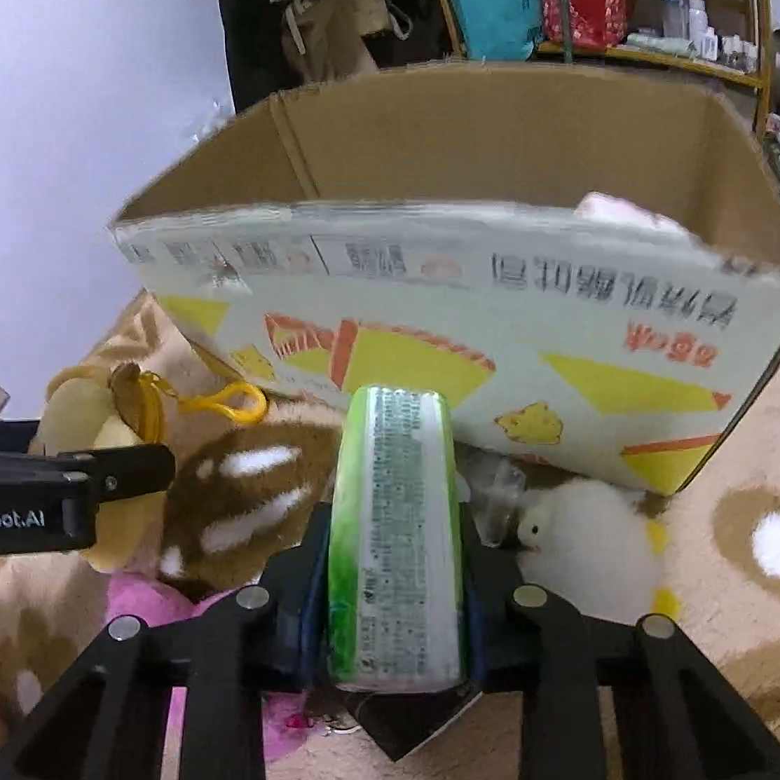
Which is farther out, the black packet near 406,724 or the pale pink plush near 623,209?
The pale pink plush
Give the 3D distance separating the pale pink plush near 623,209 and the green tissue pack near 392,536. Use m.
0.153 m
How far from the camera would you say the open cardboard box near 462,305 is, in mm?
107 mm
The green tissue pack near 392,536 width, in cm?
2.8 cm
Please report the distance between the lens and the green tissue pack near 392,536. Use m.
0.089 m
